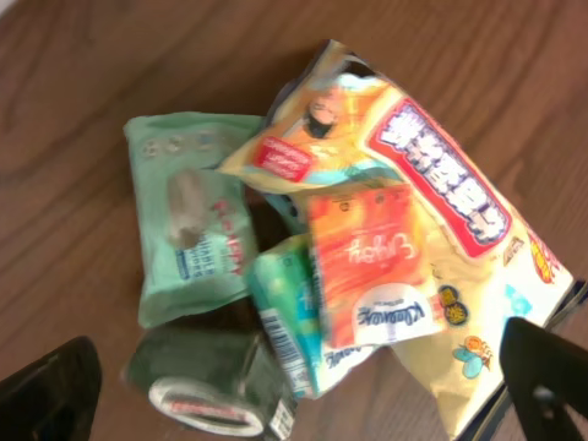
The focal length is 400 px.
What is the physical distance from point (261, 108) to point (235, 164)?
0.268 ft

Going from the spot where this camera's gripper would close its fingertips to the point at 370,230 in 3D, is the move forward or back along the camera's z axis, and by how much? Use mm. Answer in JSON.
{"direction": "forward", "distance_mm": 91}

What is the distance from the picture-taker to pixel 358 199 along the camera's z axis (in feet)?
0.621

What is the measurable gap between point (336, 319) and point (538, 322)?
0.353ft

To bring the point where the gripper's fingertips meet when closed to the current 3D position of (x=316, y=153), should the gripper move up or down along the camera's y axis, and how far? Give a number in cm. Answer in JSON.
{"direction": "up", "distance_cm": 6.7}

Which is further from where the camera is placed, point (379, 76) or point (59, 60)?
point (59, 60)

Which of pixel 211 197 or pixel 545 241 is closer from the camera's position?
pixel 211 197

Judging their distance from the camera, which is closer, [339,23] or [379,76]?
[379,76]

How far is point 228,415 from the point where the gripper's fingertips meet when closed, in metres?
0.108

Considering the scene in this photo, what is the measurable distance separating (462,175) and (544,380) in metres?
0.137

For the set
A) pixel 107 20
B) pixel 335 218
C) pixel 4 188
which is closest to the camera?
pixel 335 218

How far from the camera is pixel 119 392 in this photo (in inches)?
8.93

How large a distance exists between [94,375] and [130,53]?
0.234 m

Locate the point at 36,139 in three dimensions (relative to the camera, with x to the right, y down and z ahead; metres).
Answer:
(-0.165, -0.052, 0.250)

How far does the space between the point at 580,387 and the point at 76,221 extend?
10.01 inches

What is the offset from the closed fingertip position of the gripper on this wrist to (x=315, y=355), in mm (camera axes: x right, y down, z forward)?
(12, 31, 98)

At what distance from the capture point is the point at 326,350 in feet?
0.638

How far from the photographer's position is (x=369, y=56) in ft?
0.891

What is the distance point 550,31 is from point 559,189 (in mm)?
117

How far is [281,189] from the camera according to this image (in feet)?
0.645

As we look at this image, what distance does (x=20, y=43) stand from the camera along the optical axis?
26.0cm

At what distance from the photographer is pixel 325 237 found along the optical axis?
0.606 ft

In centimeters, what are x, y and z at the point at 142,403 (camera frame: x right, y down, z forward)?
(-8.7, 10.5, 22.6)

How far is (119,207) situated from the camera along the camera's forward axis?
0.803ft

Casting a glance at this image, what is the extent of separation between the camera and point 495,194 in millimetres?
206

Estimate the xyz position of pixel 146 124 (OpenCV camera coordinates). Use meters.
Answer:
(-0.086, -0.056, 0.230)

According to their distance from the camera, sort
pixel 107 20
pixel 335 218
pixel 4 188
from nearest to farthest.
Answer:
pixel 335 218
pixel 4 188
pixel 107 20
